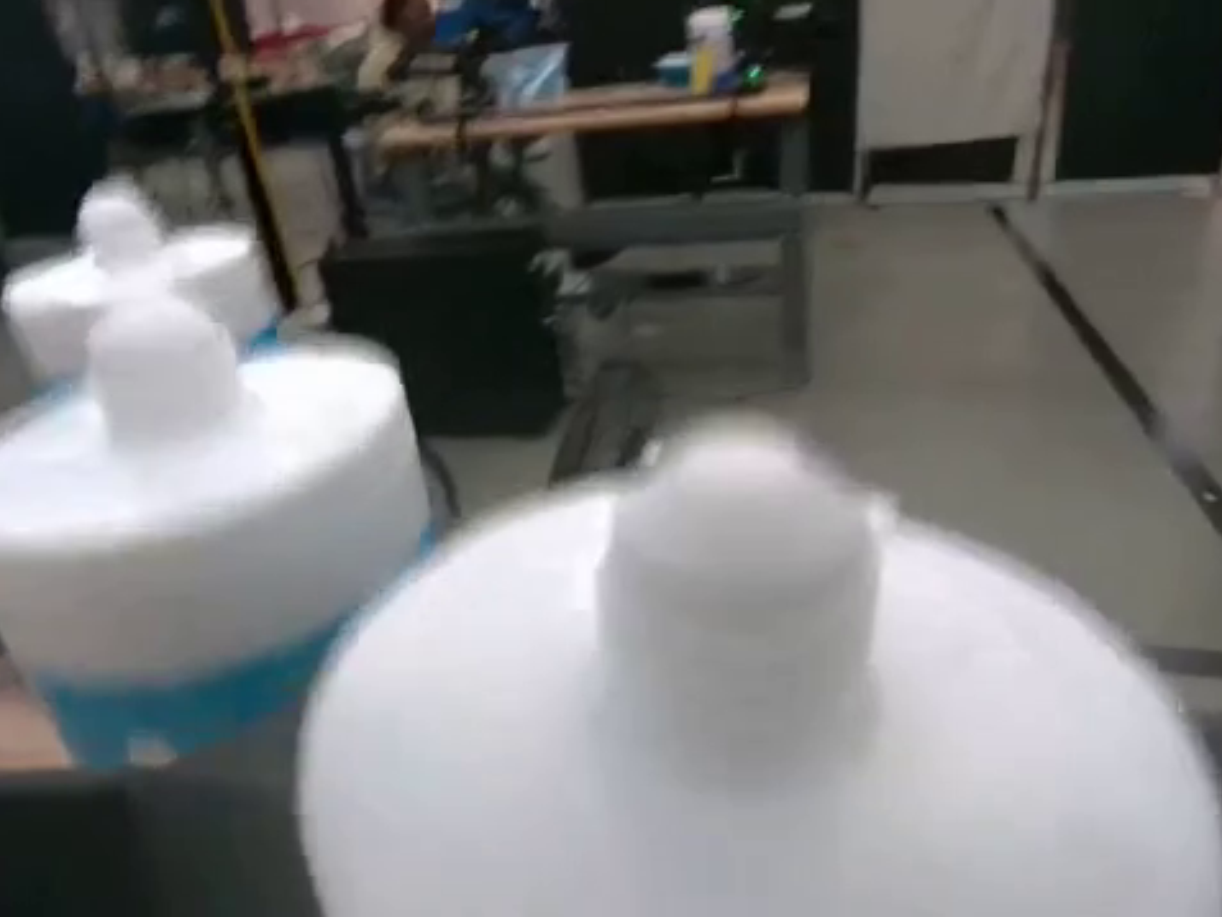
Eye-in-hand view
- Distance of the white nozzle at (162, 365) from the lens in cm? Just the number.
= 8.8
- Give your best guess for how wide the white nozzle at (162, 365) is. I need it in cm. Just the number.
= 1.5
